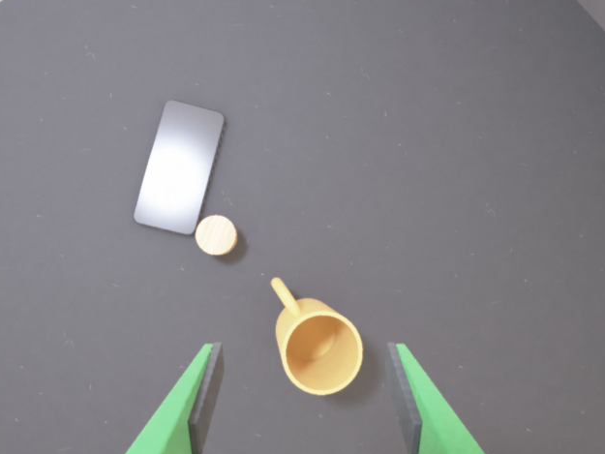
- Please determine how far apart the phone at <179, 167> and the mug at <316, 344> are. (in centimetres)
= 24.1
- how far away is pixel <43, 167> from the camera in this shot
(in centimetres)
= 42.4
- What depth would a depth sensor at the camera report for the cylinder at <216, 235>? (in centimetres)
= 40.1
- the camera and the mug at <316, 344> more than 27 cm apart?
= Yes.
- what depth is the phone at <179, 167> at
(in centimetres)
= 43.2
